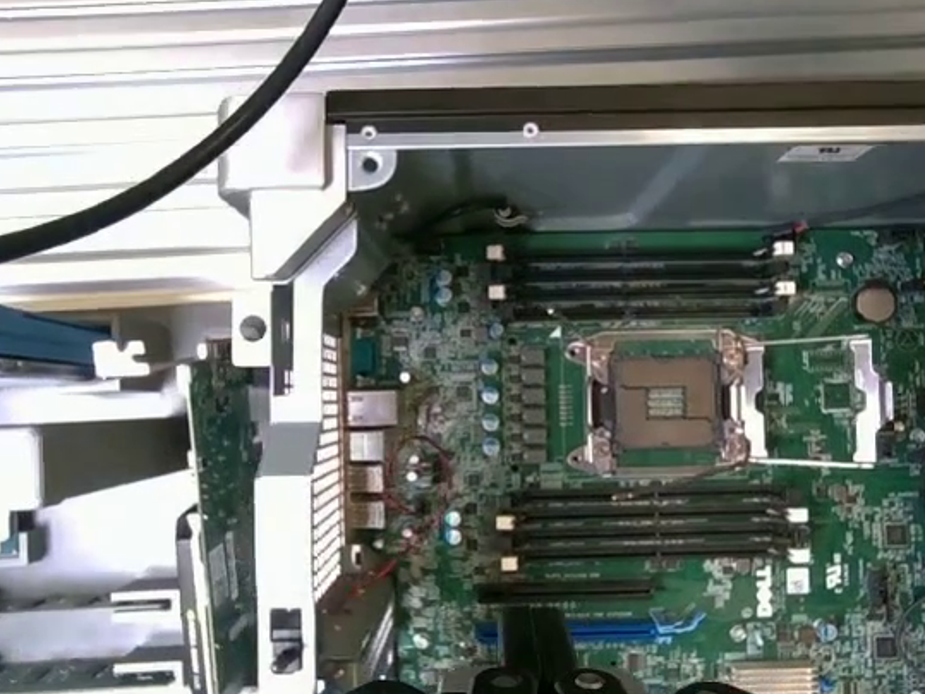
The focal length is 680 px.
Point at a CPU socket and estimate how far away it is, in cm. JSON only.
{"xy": [671, 395], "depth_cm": 35.4}
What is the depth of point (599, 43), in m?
0.376
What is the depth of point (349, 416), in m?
0.324
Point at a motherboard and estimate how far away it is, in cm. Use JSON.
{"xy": [656, 435], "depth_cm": 35.2}
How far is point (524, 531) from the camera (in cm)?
34.8
